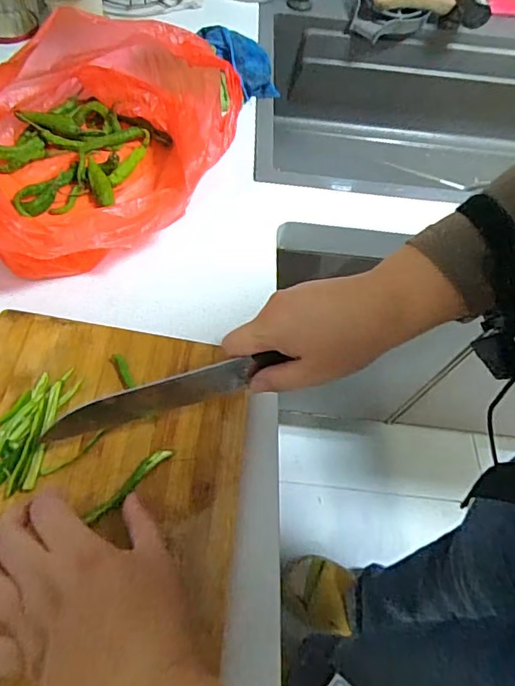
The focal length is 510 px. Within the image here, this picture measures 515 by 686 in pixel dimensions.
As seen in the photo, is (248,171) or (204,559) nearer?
(204,559)

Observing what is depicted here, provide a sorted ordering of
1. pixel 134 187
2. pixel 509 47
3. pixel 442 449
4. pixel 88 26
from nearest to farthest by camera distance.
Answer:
pixel 88 26
pixel 134 187
pixel 509 47
pixel 442 449

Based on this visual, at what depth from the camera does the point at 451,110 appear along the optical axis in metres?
0.917

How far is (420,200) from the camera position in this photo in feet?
1.978

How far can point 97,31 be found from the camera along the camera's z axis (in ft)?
1.528

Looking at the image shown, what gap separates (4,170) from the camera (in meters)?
0.510

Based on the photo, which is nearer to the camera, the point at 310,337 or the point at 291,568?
the point at 310,337

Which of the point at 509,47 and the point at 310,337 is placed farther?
the point at 509,47

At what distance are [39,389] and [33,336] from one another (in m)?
0.052

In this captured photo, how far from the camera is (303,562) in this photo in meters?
1.131

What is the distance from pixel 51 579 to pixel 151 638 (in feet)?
0.211

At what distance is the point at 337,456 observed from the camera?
1.290 meters

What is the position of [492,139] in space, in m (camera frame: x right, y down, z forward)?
(0.432, -0.382, 0.963)

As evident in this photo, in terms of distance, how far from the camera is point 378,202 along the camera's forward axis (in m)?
0.597

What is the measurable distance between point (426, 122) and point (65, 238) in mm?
770

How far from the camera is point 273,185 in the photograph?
58.3 cm

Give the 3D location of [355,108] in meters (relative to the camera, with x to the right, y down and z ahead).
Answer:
(0.178, -0.427, 0.904)

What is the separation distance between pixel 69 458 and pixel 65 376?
64 mm

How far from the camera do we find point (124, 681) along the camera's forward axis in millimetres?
292

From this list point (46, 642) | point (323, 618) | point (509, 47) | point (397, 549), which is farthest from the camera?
point (397, 549)

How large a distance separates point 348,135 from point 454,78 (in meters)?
0.194

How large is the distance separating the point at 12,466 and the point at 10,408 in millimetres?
44

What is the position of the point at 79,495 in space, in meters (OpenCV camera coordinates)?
(-0.132, 0.108, 0.389)
